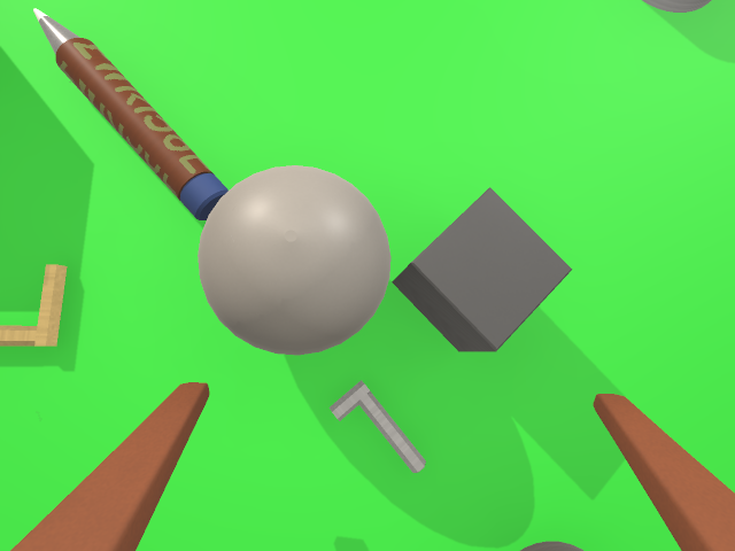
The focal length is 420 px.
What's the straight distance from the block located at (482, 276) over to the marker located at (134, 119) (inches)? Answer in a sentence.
My estimate is 5.0in.
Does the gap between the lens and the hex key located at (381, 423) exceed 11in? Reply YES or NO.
NO
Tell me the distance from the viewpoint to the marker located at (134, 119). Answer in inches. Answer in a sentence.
Its depth is about 5.7in.
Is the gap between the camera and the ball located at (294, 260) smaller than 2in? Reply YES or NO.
NO
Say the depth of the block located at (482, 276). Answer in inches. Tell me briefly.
Depth: 4.9in.
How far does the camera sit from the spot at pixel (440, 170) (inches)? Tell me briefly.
Looks like 6.7in.
